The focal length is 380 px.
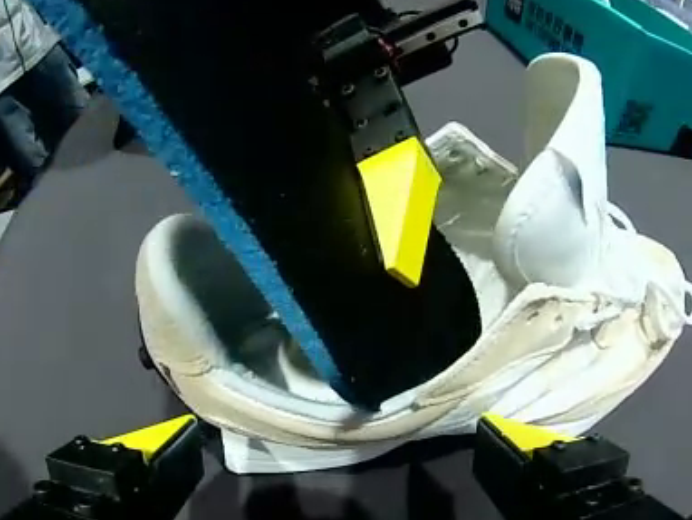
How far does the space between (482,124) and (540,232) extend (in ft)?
0.979

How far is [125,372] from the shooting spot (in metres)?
0.196

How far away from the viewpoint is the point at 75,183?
1.010 feet

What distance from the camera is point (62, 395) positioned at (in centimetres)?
18.4

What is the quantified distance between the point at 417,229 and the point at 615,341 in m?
0.114

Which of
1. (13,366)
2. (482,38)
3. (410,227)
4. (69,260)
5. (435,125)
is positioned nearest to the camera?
(410,227)

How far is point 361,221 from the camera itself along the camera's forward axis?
4.20 inches

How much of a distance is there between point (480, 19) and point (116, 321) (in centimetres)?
26.2

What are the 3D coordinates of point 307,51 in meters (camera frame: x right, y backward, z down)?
(-0.014, -0.132, -0.080)

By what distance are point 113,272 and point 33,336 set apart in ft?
0.270

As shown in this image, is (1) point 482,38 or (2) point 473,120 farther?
(1) point 482,38

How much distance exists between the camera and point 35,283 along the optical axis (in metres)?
0.237

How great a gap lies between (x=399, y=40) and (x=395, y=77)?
0.069 feet

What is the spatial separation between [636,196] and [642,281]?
0.229m

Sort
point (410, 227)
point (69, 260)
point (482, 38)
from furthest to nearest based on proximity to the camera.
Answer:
1. point (482, 38)
2. point (69, 260)
3. point (410, 227)

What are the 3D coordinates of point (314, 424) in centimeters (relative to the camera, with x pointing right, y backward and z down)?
(-0.9, -10.7, 4.9)

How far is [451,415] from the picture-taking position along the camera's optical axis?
11.8 centimetres

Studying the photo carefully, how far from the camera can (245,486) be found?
16.1cm

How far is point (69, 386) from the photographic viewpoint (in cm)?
18.8

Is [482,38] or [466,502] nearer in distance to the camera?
[466,502]

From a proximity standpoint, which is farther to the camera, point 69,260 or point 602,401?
point 69,260

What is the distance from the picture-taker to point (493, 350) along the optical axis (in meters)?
0.101

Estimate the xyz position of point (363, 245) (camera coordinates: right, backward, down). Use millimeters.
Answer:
(5, -103, -4)
